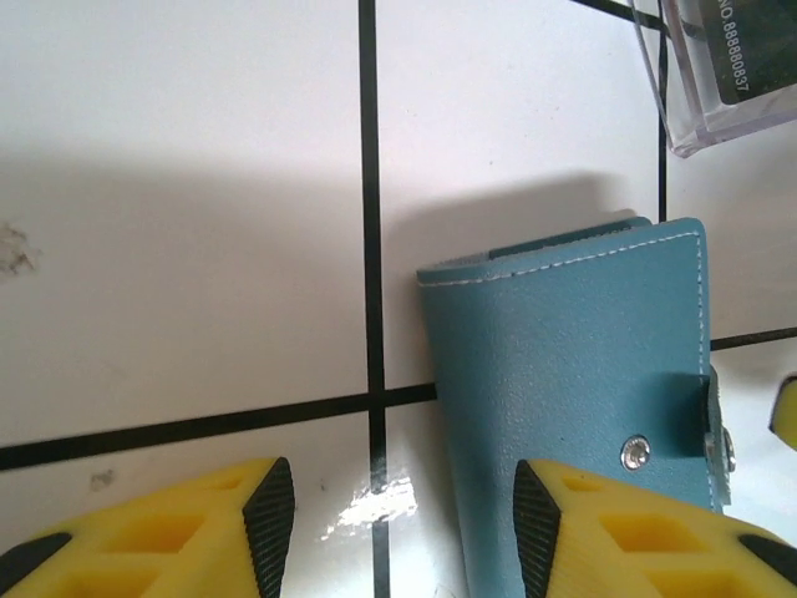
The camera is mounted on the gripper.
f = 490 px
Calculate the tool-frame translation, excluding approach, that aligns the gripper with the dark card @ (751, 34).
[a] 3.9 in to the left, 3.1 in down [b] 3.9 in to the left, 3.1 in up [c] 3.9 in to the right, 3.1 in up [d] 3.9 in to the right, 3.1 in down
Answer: c
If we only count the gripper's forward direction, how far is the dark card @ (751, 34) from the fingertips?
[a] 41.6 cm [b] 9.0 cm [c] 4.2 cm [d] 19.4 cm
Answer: b
